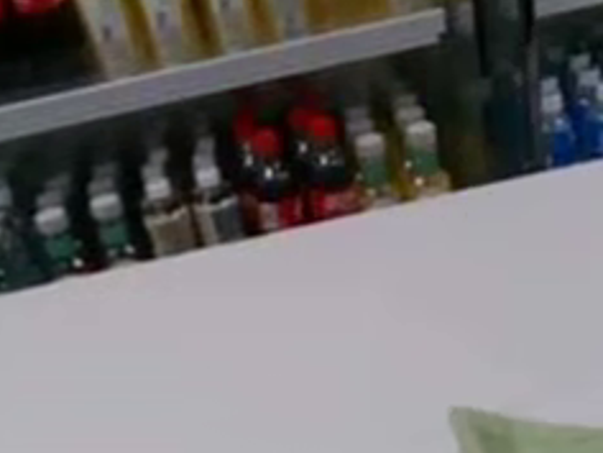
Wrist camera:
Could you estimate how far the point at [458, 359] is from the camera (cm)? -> 30.2
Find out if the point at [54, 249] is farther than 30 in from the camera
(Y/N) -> Y.
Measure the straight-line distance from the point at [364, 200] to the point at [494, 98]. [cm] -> 23.1
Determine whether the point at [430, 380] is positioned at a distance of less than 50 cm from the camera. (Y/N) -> Y.
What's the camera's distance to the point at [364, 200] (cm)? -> 117.0
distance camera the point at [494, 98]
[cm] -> 104.0
